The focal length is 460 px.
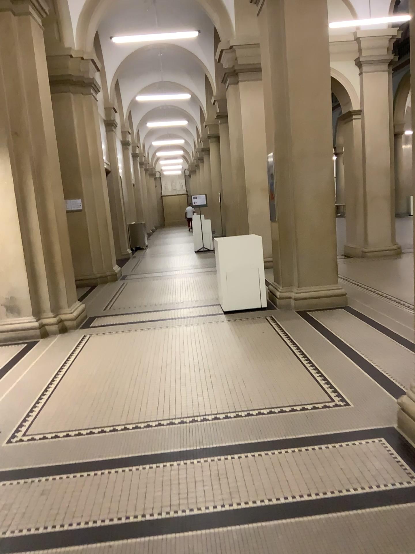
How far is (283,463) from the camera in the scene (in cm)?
260

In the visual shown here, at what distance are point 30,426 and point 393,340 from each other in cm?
330

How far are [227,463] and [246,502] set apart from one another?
0.37 metres

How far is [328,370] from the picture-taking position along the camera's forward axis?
3.89 meters

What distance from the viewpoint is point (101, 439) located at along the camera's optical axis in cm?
306

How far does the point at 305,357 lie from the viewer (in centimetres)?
425

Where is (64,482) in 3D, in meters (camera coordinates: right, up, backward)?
(-0.81, -1.17, -2.61)

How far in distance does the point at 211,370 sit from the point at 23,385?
1.69 meters

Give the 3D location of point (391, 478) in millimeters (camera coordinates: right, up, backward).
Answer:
(943, -1045, -2373)

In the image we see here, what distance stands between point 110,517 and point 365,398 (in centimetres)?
195

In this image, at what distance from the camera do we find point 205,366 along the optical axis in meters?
4.26

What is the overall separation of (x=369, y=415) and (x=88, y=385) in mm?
2317

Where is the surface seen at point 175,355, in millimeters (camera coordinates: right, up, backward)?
(-335, -800, -4633)

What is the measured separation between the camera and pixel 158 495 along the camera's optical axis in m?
2.41

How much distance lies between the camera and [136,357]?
4.66 metres

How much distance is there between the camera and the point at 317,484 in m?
2.38

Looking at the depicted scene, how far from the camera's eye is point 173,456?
2771 millimetres
